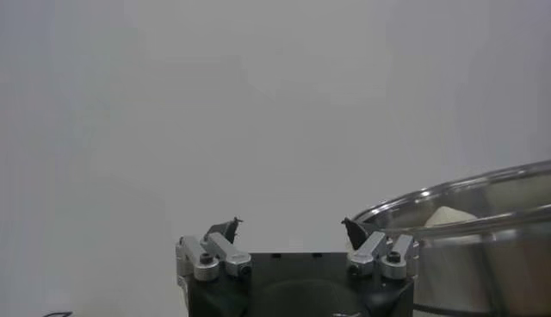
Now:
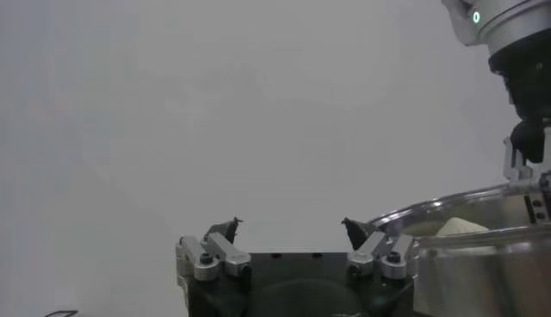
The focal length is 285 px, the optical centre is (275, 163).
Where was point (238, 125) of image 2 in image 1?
[226, 120]
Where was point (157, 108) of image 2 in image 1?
[142, 105]
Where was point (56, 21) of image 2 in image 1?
[31, 16]
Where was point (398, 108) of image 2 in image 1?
[386, 99]
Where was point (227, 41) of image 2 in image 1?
[212, 35]
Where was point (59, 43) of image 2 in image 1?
[36, 39]
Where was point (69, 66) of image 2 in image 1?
[47, 64]
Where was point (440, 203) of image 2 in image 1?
[428, 193]
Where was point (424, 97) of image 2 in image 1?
[412, 88]
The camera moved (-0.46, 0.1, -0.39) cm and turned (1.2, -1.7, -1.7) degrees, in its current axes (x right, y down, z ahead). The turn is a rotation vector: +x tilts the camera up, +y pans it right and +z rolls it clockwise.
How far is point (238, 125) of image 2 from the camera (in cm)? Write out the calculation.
In image 1: (226, 120)
Lens distortion: small
Without the rotation = (226, 120) rotated by (-1.2, 1.7, 1.7) degrees = (236, 125)
Parallax in x = 236 - 238 = -2 px, too small to triangulate
Estimated depth ≈ 63.5 cm
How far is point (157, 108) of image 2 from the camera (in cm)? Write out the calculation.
In image 1: (142, 105)
Lens distortion: small
Without the rotation = (142, 105) rotated by (-1.2, 1.7, 1.7) degrees = (154, 108)
Parallax in x = 154 - 157 = -3 px, too small to triangulate
Estimated depth ≈ 61.6 cm
